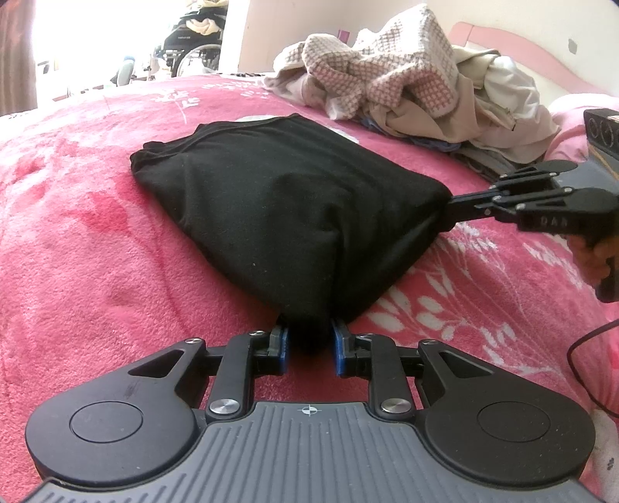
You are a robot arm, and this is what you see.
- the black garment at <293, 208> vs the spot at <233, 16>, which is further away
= spot at <233, 16>
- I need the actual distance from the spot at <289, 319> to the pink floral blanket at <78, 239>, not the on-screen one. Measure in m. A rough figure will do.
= 0.17
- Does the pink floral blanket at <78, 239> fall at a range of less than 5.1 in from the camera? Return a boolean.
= false
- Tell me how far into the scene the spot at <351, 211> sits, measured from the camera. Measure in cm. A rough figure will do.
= 20
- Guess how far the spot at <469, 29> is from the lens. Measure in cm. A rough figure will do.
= 106
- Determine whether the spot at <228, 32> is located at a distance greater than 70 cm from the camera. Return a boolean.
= true
